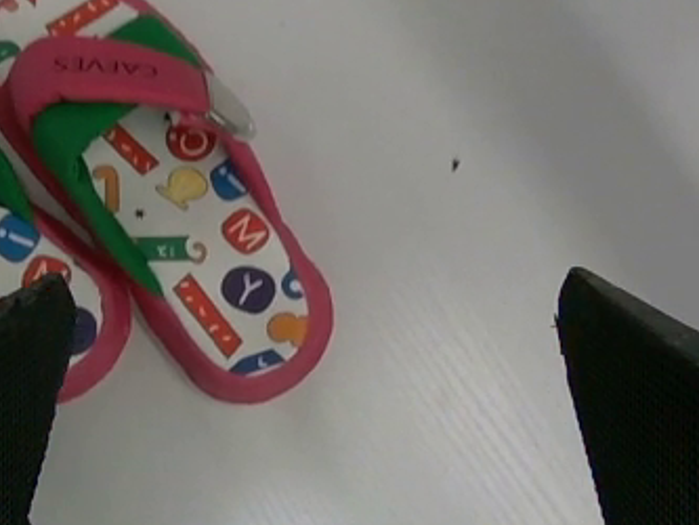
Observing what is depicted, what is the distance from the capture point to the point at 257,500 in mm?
424

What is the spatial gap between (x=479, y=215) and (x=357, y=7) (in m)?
0.148

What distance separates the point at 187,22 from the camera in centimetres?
47.2

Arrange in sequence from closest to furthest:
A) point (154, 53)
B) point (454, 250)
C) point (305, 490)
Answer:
1. point (154, 53)
2. point (305, 490)
3. point (454, 250)

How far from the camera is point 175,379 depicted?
428 mm

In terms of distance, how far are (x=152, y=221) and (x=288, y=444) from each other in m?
0.134

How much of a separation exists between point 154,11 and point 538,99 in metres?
0.236

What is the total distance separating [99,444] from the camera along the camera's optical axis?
0.414 m

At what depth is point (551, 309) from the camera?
0.475 metres

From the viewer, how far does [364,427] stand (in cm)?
44.1

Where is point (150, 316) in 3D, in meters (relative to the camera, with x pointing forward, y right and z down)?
(0.412, -0.100, 0.026)

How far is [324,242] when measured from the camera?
0.459m

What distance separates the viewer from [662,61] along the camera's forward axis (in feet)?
1.722

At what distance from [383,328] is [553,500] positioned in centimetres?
12.8

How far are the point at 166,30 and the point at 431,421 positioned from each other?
251 millimetres

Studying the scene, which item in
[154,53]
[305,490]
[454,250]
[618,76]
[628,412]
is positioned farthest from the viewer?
[618,76]

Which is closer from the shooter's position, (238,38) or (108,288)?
(108,288)

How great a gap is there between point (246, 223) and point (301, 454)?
0.123m

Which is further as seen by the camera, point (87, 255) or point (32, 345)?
point (87, 255)

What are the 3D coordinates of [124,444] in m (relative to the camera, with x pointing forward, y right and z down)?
(0.417, -0.113, 0.091)

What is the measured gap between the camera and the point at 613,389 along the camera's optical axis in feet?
0.407

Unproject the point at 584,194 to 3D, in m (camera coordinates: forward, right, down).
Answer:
(0.494, 0.140, -0.041)

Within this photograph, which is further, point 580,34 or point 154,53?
point 580,34
